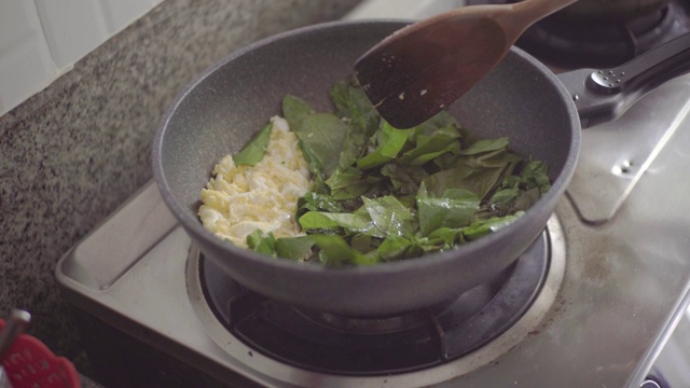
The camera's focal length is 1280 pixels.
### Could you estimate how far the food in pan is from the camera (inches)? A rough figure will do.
About 31 inches from the camera.

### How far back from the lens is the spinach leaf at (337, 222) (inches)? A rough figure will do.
29 inches, roughly.

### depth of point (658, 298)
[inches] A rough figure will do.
Depth: 30 inches.

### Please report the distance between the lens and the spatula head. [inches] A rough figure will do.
The depth is 29 inches.

